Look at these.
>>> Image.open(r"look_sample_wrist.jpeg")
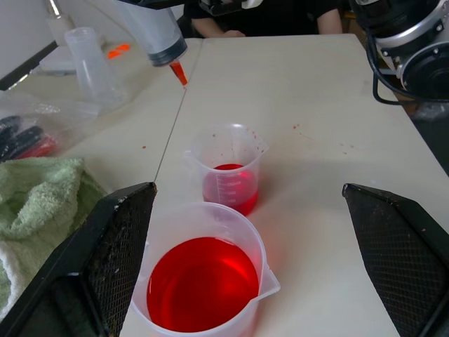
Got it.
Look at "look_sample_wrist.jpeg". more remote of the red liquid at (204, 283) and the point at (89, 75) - The point at (89, 75)
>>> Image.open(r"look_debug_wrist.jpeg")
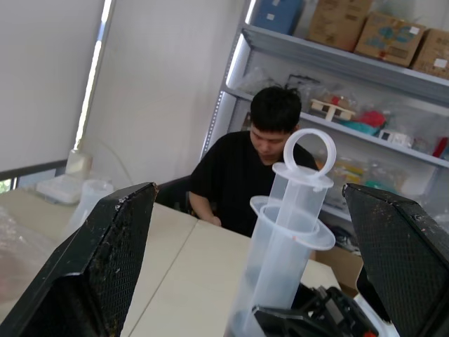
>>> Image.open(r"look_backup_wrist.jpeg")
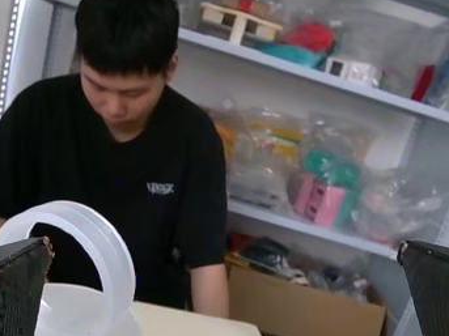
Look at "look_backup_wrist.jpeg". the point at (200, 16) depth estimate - 160.8 cm
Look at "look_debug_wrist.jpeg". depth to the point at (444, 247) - 6.1 cm
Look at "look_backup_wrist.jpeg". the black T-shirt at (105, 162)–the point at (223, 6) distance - 84.2 cm
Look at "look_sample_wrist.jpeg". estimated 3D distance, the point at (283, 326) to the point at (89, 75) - 48.2 cm
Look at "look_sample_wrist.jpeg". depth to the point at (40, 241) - 26.7 cm
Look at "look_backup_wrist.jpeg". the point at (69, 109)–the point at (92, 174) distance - 13.0 cm
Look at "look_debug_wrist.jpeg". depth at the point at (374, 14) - 136.9 cm
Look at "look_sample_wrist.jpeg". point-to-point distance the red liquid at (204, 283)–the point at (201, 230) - 5.7 cm
